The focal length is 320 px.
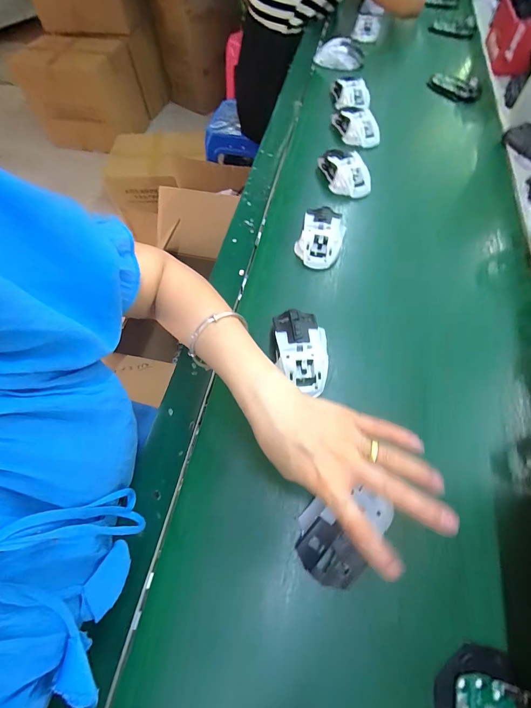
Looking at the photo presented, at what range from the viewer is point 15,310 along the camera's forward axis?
0.537ft

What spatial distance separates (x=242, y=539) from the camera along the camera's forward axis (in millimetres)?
344

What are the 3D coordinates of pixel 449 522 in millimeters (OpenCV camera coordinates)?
(134, 123, 230)

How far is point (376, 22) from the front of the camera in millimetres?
761

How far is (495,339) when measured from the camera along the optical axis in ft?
1.60

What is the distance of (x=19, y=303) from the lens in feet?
0.54

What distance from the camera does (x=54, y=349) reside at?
0.647 feet

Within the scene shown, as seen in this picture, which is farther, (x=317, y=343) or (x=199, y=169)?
(x=199, y=169)

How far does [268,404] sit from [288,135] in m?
0.56

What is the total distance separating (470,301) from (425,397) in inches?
6.95

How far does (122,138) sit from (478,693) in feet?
6.56

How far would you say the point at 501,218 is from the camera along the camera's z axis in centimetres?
52.5

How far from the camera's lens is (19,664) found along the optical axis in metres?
0.18

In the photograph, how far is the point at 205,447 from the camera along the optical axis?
367 millimetres

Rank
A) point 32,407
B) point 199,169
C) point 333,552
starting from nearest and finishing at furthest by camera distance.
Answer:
1. point 32,407
2. point 333,552
3. point 199,169

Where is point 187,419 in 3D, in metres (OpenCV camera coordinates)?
(-0.088, 0.074, 0.358)

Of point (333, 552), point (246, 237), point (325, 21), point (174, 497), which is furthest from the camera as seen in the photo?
point (325, 21)

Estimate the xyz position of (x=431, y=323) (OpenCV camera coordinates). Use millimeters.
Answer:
(305, -56, 580)

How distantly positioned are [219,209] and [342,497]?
0.85m

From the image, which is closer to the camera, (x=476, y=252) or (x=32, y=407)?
(x=32, y=407)

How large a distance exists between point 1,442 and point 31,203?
138 millimetres

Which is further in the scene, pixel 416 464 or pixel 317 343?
pixel 317 343

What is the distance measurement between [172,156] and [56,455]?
1.32 metres
